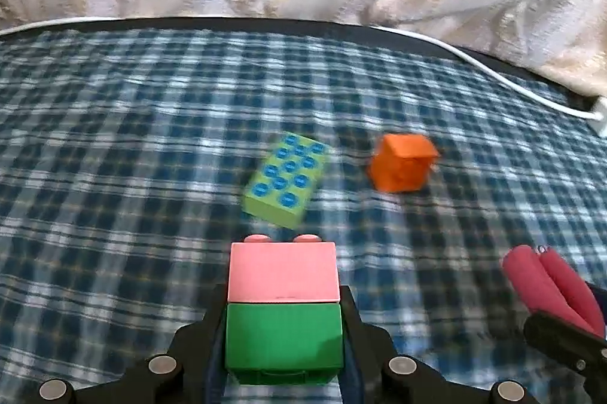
Question: Using column numbers that increase to the right, is the column of the pink block at <267, 272> the smaller number compared with the orange cube at <403, 159>?
A: no
B: yes
Answer: B

Question: If the photo is rotated 180 degrees, on which side of the orange cube at <403, 159> does the green block at <273, 342> appear, right or left?
A: right
B: left
Answer: A

Question: Would pulling the plaid cloth at <31, 213> to the right bring it closer to the centre of the photo?
A: no
B: yes
Answer: B

